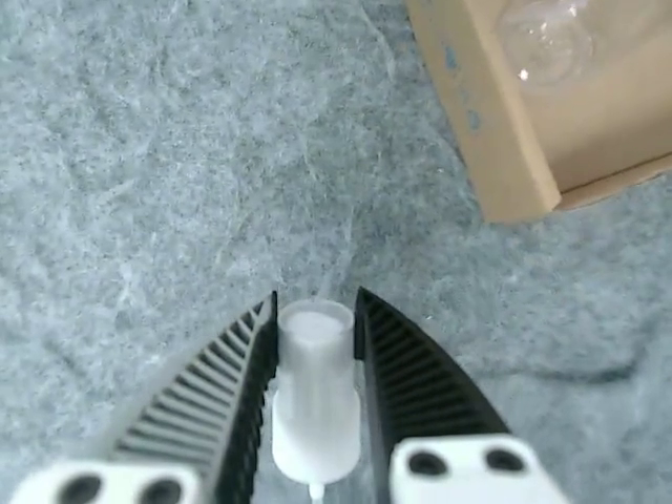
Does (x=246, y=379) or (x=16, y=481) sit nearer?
(x=246, y=379)

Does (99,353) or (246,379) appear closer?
(246,379)

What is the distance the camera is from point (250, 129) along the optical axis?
194mm

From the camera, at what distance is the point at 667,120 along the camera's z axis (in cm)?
20.4

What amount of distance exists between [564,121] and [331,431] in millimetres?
161

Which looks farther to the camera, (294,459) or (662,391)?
(662,391)

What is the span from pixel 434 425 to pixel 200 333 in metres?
0.12

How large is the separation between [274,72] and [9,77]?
108 mm

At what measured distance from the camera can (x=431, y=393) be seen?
94mm

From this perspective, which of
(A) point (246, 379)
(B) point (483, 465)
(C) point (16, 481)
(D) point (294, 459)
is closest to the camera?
(B) point (483, 465)

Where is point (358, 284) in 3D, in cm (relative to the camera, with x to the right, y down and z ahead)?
(1.0, 1.2, 19.0)

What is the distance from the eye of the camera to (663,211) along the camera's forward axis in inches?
7.74

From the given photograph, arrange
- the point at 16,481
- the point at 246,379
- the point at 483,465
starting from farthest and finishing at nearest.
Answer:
the point at 16,481
the point at 246,379
the point at 483,465

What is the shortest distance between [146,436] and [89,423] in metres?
0.12

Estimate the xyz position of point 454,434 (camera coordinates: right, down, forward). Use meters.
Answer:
(0.021, 0.031, 0.082)

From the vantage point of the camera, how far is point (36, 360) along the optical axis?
18.5 cm

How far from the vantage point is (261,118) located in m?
0.20

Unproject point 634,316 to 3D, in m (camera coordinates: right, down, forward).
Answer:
(0.122, 0.025, 0.193)

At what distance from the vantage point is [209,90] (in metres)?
0.20

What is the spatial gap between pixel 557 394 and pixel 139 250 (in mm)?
176

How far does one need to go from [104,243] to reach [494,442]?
166mm

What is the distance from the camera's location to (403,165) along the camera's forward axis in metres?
0.19

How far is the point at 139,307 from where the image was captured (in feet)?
0.62
